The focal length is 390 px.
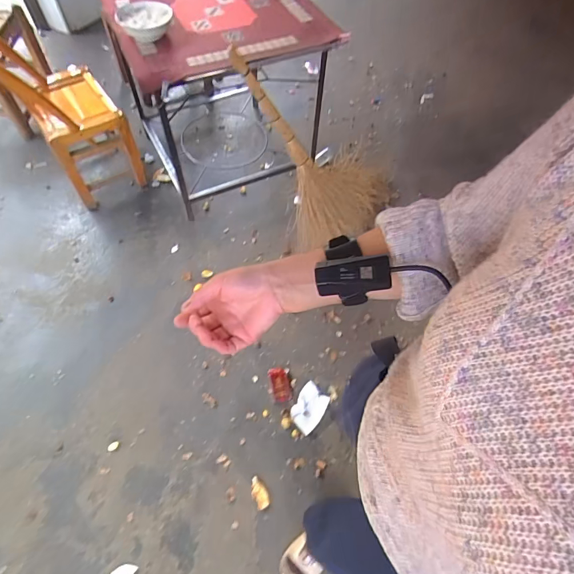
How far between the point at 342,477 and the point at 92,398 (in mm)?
830

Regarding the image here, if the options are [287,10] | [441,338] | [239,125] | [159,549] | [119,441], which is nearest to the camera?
[441,338]

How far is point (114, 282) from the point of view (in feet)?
4.976

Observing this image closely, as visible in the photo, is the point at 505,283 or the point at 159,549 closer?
the point at 505,283

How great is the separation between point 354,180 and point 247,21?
0.695 metres

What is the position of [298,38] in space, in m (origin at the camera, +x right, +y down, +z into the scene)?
(0.038, -0.817, 1.294)

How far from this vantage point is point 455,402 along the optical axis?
0.229m

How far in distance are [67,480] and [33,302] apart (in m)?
0.647

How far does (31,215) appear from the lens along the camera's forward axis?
171.3 cm

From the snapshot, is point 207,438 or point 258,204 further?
point 258,204

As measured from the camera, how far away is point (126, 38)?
4.253 feet

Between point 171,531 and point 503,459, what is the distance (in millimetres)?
1160

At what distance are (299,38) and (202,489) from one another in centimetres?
144.6

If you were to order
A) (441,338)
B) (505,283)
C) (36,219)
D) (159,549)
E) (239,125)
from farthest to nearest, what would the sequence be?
(239,125) → (36,219) → (159,549) → (441,338) → (505,283)

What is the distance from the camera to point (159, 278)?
1539mm

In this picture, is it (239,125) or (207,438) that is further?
(239,125)

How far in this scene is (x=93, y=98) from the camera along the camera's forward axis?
5.175ft

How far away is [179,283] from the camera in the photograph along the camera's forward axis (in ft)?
4.916

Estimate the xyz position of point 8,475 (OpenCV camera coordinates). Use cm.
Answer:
(-81.8, 55.3, 115.7)

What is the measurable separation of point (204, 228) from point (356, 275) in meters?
1.366

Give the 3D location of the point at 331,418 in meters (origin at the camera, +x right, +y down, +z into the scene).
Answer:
(0.142, 0.419, 1.260)

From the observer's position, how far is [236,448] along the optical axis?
1211 mm

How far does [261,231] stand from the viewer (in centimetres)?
162.3
